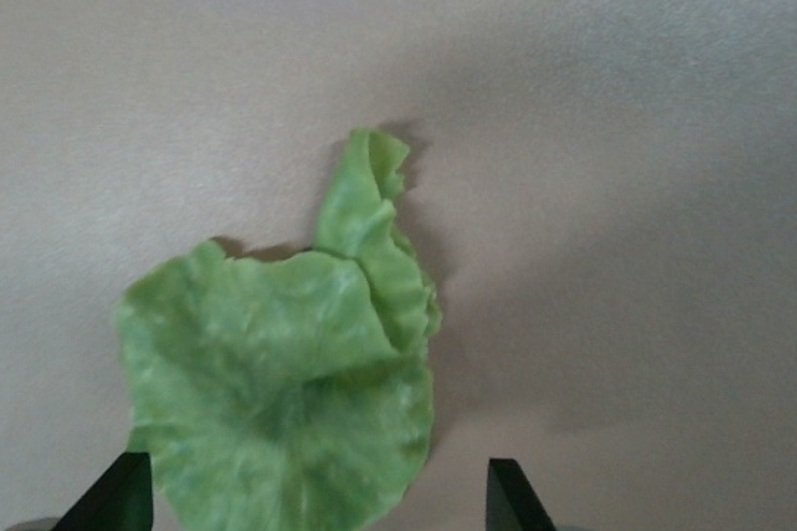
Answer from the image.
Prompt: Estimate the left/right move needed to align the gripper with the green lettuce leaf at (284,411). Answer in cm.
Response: Left by 1.2cm.

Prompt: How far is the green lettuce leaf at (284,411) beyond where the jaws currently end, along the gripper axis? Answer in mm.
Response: Approximately 18mm.

